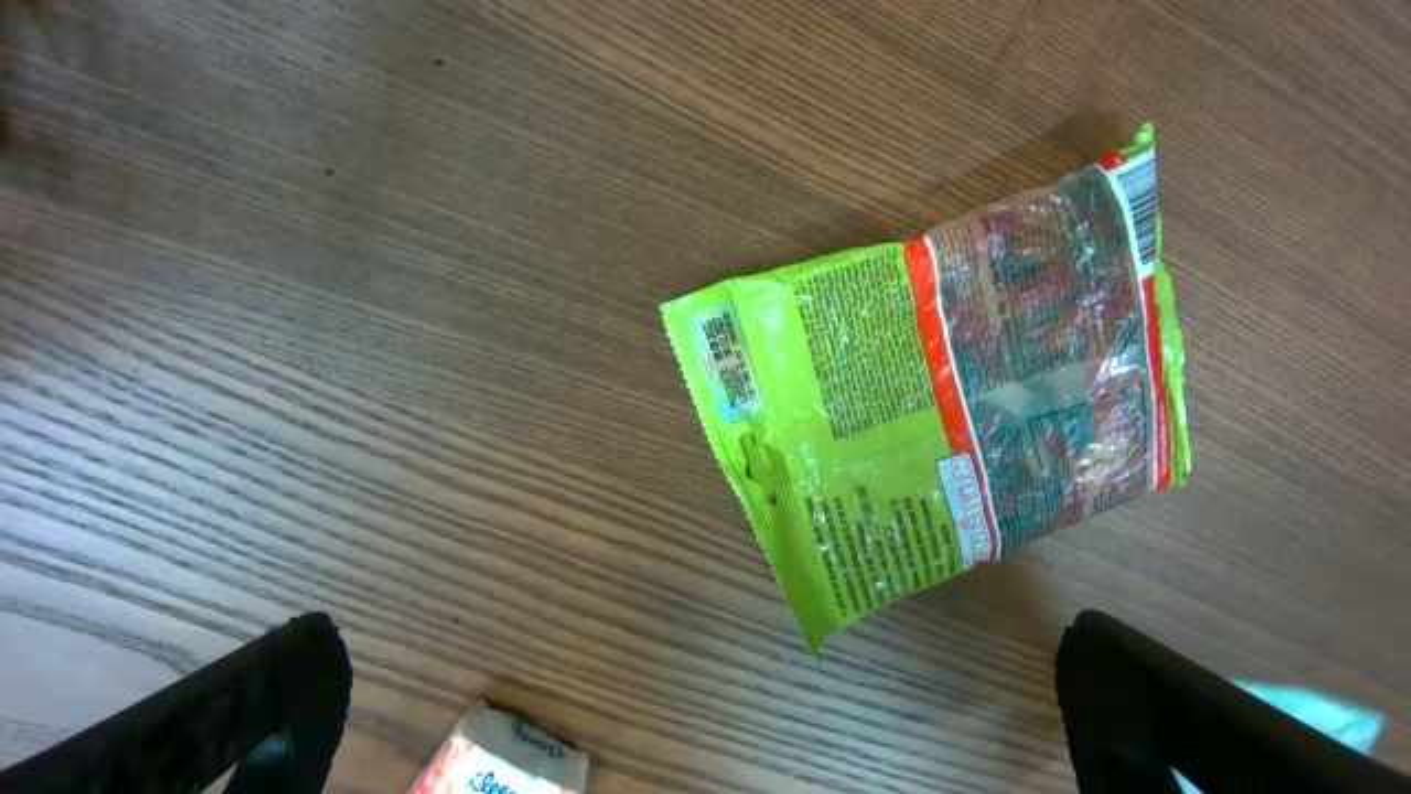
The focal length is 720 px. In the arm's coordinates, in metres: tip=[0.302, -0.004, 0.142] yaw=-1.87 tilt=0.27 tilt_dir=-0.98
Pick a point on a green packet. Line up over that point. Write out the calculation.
Green packet: pixel (933, 376)
Going straight down, the gripper lands at: (627, 384)
Offset right in the picture: about 0.103 m
Offset up in the picture: about 0.005 m
Picture right, in the arm's axes = (cos(yaw), sin(yaw)) = (cos(-1.87), sin(-1.87)) = (-0.295, -0.956)
Picture up, in the arm's axes = (-sin(yaw), cos(yaw)) = (0.956, -0.295)
Move = offset right * picture right + offset up * picture up = 0.103 * (-0.295, -0.956) + 0.005 * (0.956, -0.295) = (-0.026, -0.100) m
New position = tip + move = (0.302, -0.004) + (-0.026, -0.100) = (0.276, -0.104) m
Distance to move = sqrt((-0.026)^2 + (-0.100)^2) = 0.103 m
Lined up already (within 0.02 m)? 0.103 >= 0.02, so no
